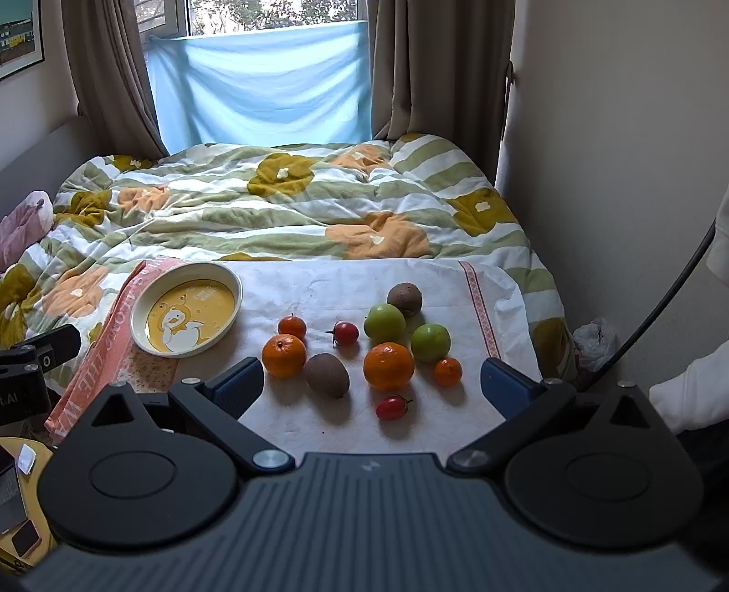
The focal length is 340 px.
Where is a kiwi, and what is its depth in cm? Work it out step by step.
Pixel: (327, 375)
Edges: (311, 388), (344, 366)
Span in the image = sqrt((344 - 311)**2 + (388 - 366)**2) = 40 px
Physical span ~ 4.9 cm
Depth = focal length * physical span / span in the image = 340 * 4.9 / 40 = 41.7 cm
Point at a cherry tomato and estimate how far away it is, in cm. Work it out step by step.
Pixel: (346, 333)
Edges: (337, 322), (350, 346)
Span in the image = sqrt((350 - 337)**2 + (346 - 322)**2) = 27 px
Physical span ~ 3.8 cm
Depth = focal length * physical span / span in the image = 340 * 3.8 / 27 = 47.9 cm
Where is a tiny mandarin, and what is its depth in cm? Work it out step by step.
Pixel: (448, 371)
Edges: (432, 373), (462, 370)
Span in the image = sqrt((462 - 432)**2 + (373 - 370)**2) = 30 px
Physical span ~ 3.8 cm
Depth = focal length * physical span / span in the image = 340 * 3.8 / 30 = 43.1 cm
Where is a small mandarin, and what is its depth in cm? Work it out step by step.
Pixel: (292, 326)
Edges: (279, 321), (306, 330)
Span in the image = sqrt((306 - 279)**2 + (330 - 321)**2) = 28 px
Physical span ~ 4.0 cm
Depth = focal length * physical span / span in the image = 340 * 4.0 / 28 = 48.6 cm
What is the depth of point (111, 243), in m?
0.940
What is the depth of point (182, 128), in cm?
150.3
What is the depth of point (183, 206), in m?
1.058
